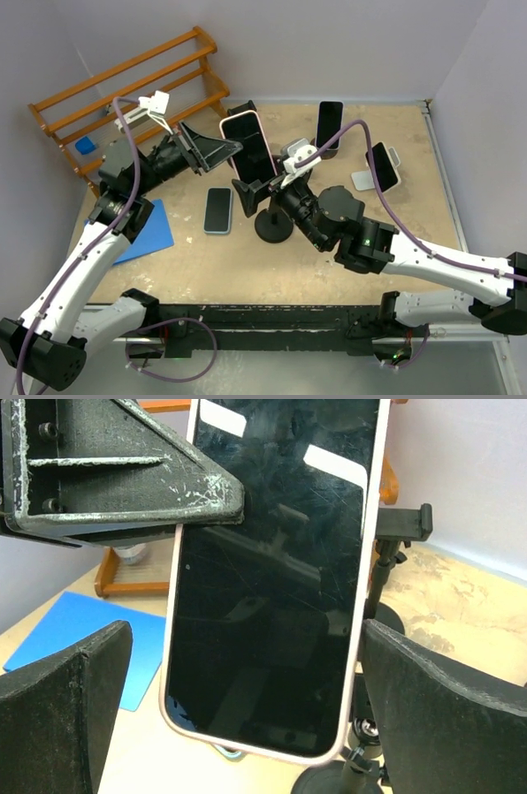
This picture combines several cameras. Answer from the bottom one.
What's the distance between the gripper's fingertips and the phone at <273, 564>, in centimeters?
2.7
